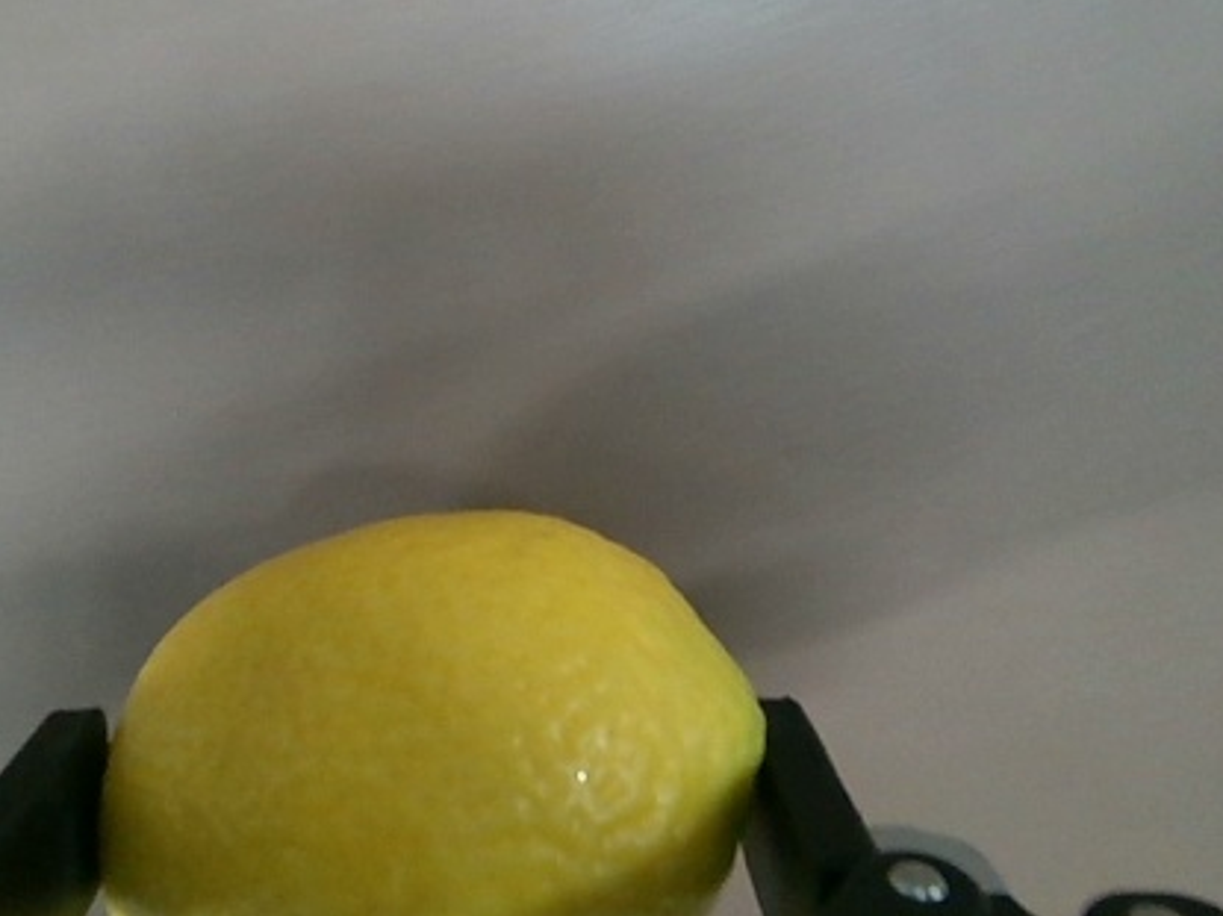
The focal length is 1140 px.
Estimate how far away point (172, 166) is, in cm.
19.2
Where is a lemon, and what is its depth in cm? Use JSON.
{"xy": [431, 764], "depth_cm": 11.7}
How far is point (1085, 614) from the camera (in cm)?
19.8
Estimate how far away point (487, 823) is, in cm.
11.6
